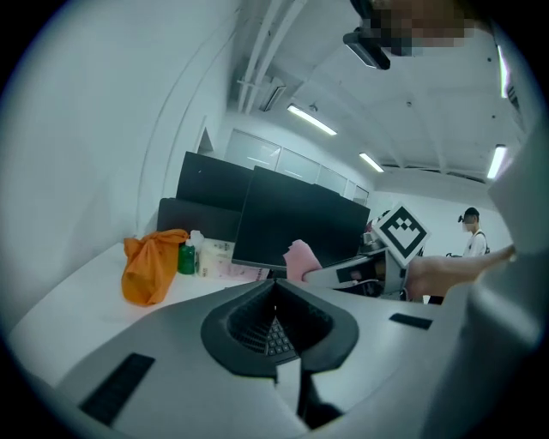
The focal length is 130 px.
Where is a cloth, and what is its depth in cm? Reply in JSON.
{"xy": [300, 258], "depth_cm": 20.5}
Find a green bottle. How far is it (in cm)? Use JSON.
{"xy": [187, 256], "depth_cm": 41.0}
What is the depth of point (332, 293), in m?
0.08
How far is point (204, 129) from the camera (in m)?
1.37
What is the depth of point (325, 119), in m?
2.84
